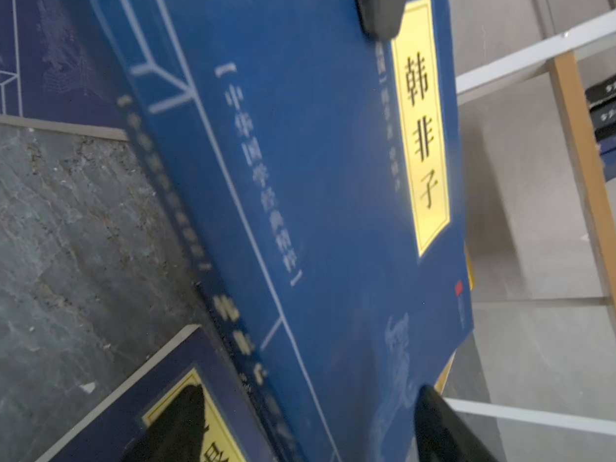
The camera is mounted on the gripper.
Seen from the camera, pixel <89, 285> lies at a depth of 16.2 centimeters.
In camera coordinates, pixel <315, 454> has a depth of 8.6 centimeters.
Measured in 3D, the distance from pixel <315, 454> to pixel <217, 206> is 6.5 centimeters.
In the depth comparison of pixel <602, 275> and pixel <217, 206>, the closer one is pixel <217, 206>.
